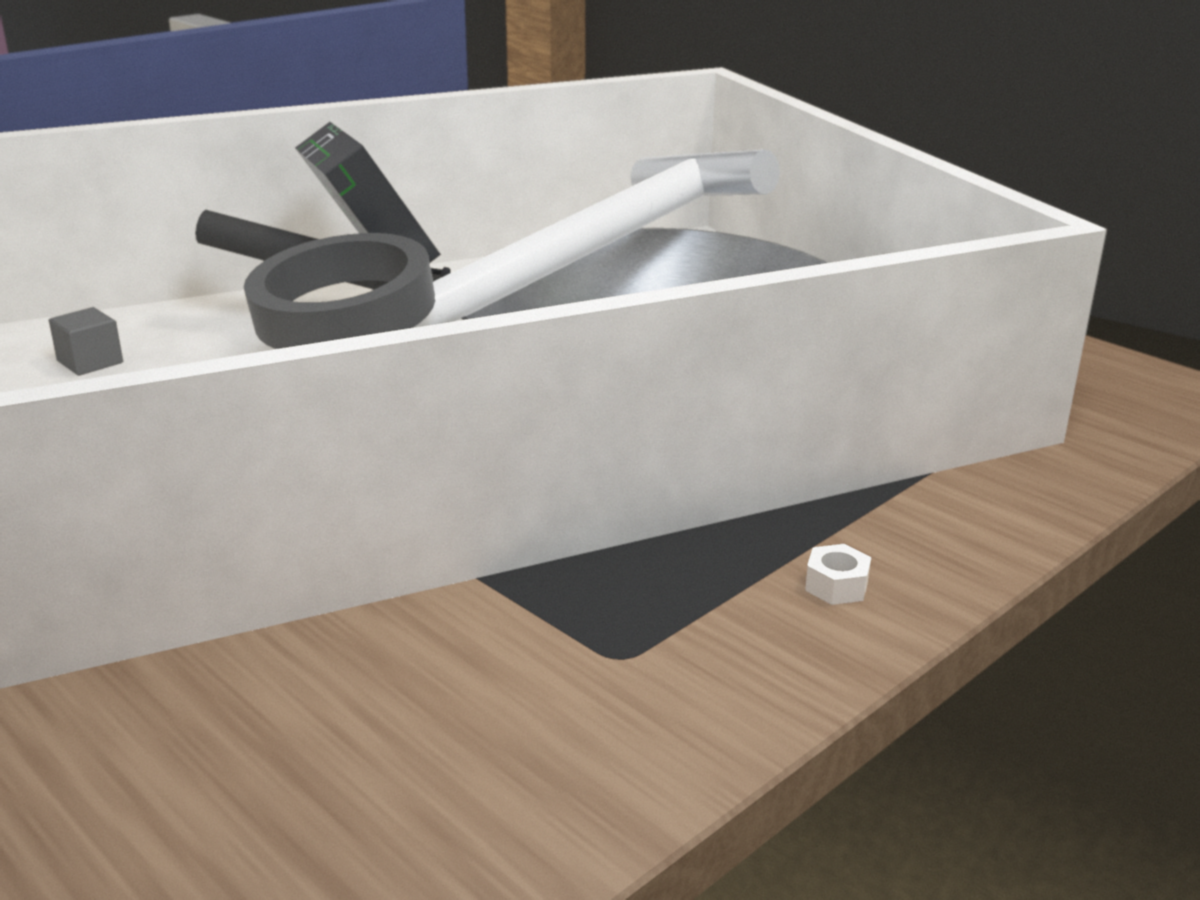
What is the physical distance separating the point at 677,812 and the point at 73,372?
48.6 cm

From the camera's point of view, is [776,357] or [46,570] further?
[776,357]

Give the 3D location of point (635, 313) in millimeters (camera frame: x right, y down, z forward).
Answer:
(15, -58, 559)

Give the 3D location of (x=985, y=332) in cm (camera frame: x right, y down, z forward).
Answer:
(19.1, -5.8, 64.7)

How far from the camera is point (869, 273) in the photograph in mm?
601

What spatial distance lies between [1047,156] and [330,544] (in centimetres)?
268.5

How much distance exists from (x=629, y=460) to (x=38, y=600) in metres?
0.252

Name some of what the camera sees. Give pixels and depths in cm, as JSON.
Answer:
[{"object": "block", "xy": [86, 340], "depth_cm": 75.8}, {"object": "box", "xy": [360, 186], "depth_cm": 73.4}]

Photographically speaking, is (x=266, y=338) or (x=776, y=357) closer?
(x=776, y=357)

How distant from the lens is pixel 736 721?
1.647 ft

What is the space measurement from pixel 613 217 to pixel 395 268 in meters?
0.142

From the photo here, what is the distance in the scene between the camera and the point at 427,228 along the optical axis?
3.020 ft

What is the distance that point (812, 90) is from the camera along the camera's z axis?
3.158 metres

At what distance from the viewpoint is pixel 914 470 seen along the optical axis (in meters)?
0.670

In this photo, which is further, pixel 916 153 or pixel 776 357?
pixel 916 153

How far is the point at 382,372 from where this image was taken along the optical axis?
0.523 m

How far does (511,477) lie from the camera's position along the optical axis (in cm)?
57.0

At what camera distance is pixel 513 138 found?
91.7 centimetres
